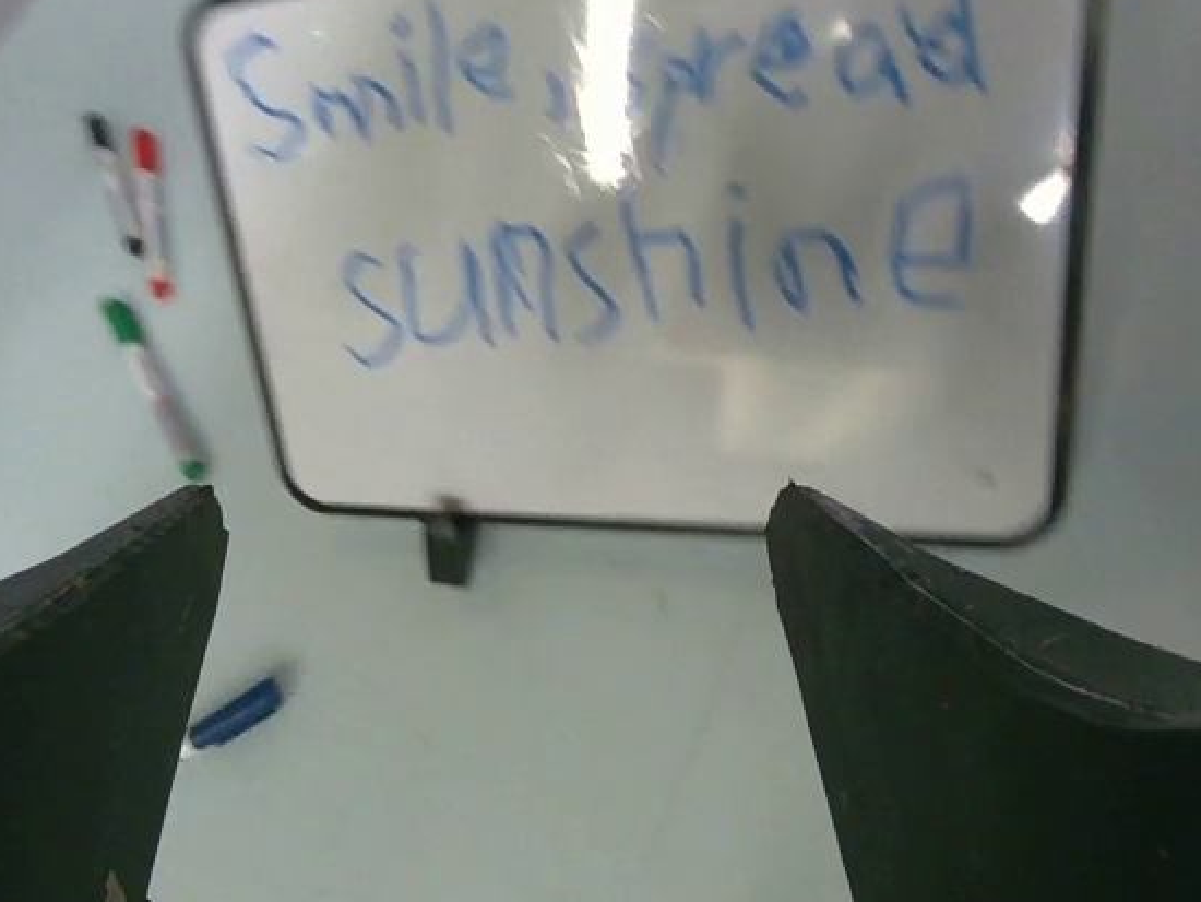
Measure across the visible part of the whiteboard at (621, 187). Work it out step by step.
Actual size ≈ 29.3 cm
Edge pixels: (217, 169), (1081, 209)
Apparent size = √((1081 − 217)² + (209 − 169)²) = 865 px
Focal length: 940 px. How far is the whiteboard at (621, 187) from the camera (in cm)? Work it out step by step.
Depth = focal length × actual size ÷ apparent size = 940 × 29.3 ÷ 865 = 31.8 cm
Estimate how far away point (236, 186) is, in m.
0.362
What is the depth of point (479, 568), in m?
0.392
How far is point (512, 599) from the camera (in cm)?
38.1
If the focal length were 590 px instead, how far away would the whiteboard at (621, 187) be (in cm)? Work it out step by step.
Depth = focal length × actual size ÷ apparent size = 590 × 29.3 ÷ 865 = 20.0 cm
